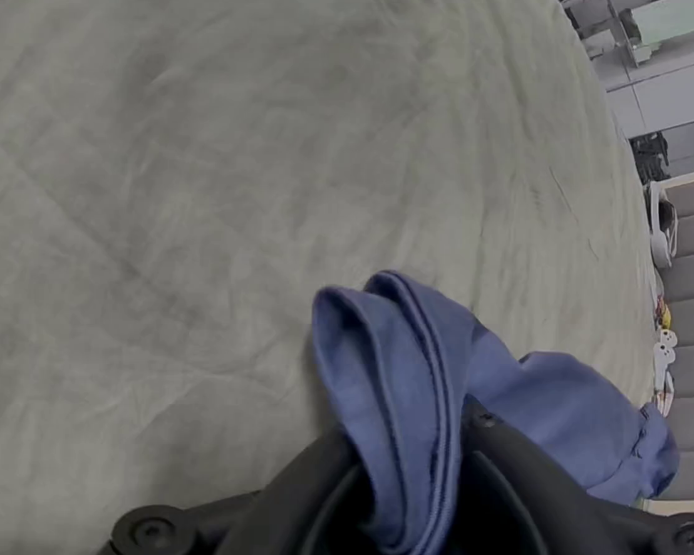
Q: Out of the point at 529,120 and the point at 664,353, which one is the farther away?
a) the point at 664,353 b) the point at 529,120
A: a
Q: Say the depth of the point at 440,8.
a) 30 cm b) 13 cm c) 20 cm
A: c
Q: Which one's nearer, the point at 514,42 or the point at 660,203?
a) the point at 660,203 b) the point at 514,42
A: b
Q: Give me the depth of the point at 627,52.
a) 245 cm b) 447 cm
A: a
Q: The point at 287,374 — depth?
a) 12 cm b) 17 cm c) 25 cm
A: a
